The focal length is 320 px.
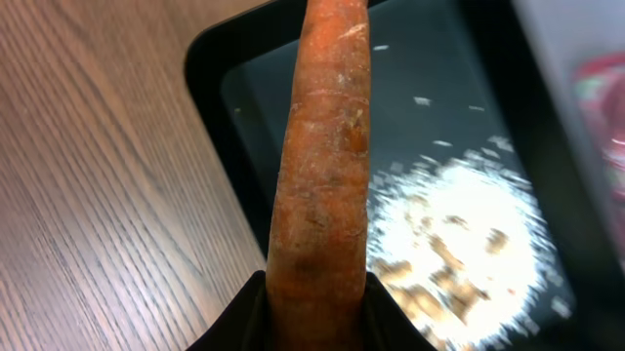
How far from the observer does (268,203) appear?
0.702 feet

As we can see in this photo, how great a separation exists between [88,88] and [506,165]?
0.285 m

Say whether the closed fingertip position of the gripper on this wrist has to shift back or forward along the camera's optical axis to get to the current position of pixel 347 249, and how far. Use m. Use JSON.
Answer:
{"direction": "back", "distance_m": 0.017}

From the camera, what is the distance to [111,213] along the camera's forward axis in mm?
213

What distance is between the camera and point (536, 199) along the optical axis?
21.4cm

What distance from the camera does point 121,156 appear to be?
0.212 meters

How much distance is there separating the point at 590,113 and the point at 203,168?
0.247m

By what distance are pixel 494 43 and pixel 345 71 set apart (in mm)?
154

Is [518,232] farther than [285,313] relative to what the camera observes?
Yes

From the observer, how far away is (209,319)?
0.712 feet

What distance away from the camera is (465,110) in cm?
21.2

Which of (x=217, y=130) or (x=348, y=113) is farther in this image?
(x=217, y=130)

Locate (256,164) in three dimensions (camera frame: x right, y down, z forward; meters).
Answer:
(-0.038, -0.008, 0.213)

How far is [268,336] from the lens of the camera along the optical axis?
0.078m

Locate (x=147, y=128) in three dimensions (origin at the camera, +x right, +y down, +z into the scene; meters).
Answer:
(-0.111, -0.032, 0.211)

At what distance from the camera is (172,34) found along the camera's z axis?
20.9 cm

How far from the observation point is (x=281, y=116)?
8.33 inches

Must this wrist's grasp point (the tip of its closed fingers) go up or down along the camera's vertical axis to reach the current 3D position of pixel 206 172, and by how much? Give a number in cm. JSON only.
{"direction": "up", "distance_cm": 3.7}

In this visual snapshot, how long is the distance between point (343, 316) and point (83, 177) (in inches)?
8.45

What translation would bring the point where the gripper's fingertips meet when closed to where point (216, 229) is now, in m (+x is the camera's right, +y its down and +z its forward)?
(-0.065, 0.002, 0.120)

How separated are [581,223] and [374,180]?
12.4 cm

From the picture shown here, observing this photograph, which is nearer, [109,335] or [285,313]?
[285,313]

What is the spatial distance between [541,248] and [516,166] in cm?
6.0

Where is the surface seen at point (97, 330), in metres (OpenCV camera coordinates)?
(-0.149, 0.106, 0.216)

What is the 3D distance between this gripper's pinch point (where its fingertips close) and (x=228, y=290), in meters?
0.142
